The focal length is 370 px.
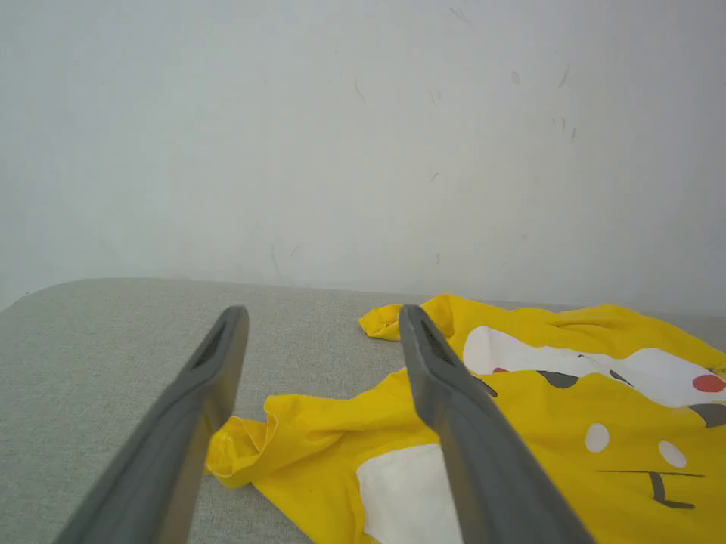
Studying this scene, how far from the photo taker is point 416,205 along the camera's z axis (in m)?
0.563

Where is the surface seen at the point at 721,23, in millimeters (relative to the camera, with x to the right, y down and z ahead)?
(454, -314, 465)

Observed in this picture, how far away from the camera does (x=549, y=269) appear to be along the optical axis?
614 millimetres

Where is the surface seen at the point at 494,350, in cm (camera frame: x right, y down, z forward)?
(11.1, 6.7, 32.7)

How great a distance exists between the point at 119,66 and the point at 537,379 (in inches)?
23.66

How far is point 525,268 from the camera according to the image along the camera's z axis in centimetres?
61.3

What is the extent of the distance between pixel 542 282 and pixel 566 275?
37 millimetres

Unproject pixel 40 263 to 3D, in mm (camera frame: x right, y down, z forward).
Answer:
(-549, -14, 593)

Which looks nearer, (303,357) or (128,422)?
(128,422)

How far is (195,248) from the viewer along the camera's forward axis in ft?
1.926

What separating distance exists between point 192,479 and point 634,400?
306mm

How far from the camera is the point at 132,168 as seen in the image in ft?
1.734

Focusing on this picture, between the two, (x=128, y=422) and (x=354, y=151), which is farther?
(x=354, y=151)

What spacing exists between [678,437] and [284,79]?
53.1 cm

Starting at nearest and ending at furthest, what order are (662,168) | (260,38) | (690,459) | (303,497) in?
(303,497) < (690,459) < (260,38) < (662,168)

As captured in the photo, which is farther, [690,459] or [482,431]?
[690,459]

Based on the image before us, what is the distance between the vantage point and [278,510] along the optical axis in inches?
8.04

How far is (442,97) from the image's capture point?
1.634 feet

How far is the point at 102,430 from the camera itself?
0.242 m

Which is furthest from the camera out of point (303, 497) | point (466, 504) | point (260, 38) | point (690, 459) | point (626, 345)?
point (260, 38)

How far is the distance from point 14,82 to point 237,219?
1.180ft

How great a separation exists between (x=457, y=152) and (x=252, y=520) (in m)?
0.487

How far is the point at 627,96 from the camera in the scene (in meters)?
0.503
